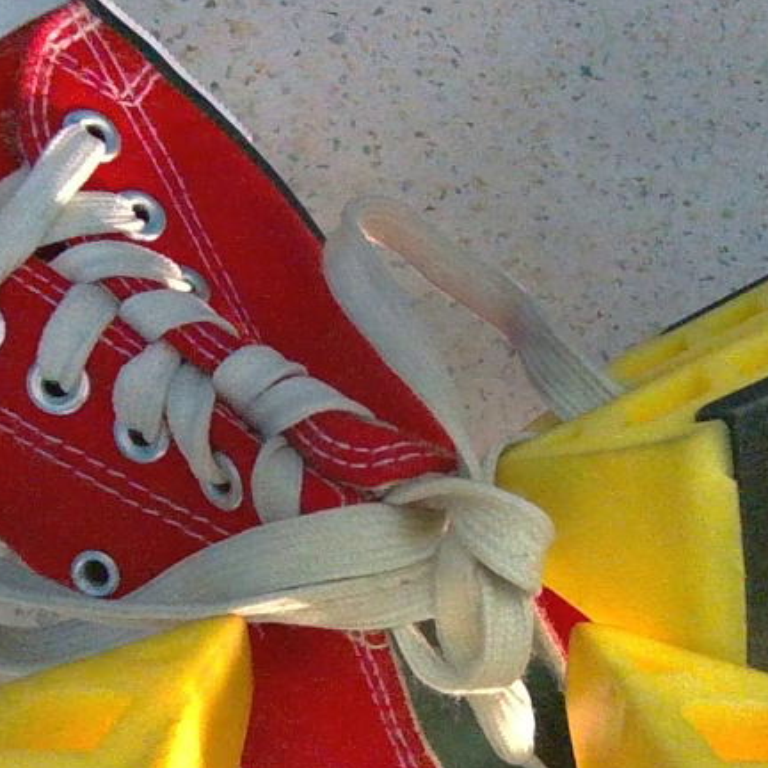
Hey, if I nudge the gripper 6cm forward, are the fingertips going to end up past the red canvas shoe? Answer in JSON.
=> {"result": true}
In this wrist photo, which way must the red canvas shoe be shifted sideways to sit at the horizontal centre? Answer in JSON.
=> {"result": "right"}
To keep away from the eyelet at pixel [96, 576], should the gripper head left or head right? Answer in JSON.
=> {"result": "right"}
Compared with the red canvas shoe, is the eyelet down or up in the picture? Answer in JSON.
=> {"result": "down"}
